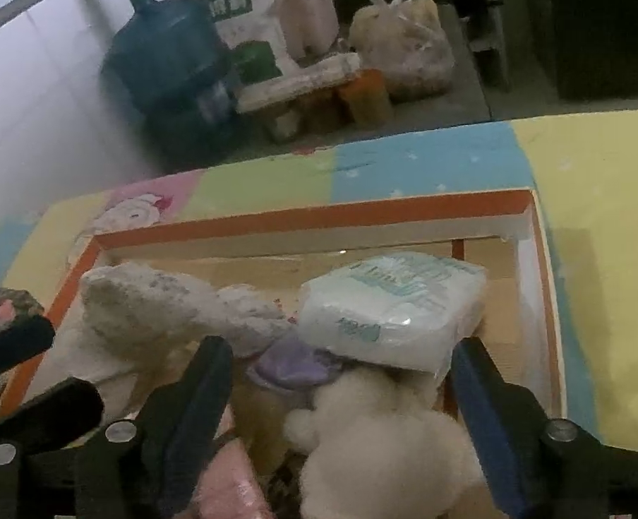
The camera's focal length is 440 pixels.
Q: Measured from the camera, is the surface at (581,491) farther than the tissue pack at (398,306)? Yes or no?
A: no
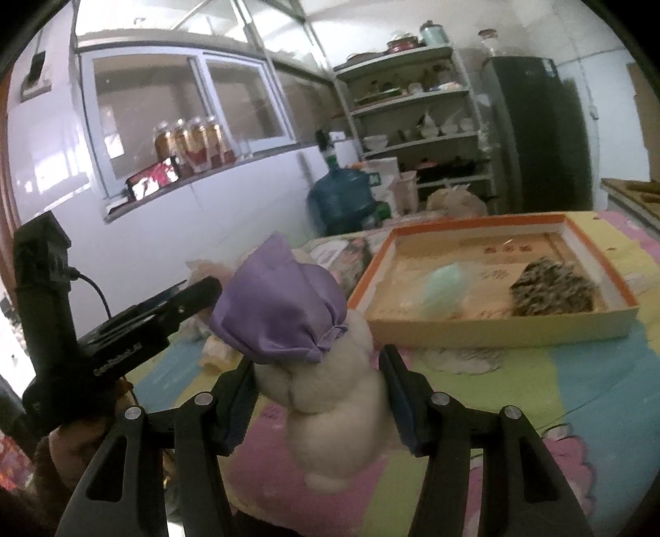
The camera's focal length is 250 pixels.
Q: Measured from the camera, is the purple cloth cap at (283,310) farther than the surface at (519,245)? Yes or no?
A: no
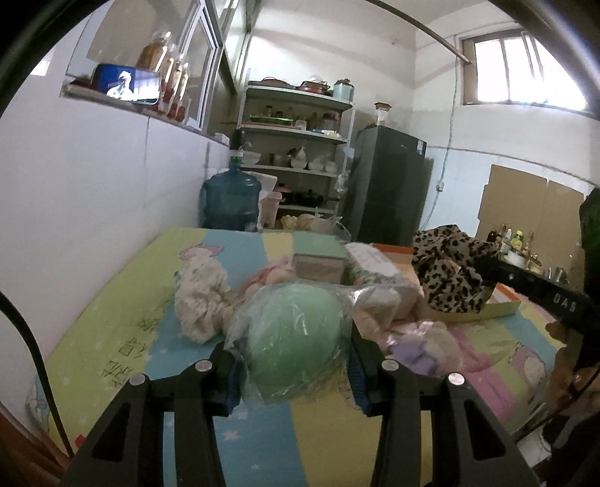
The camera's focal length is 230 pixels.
Q: Measured from the camera, is the cream floral cloth at (203,300) farther than the surface at (473,175)? Yes or no?
A: no
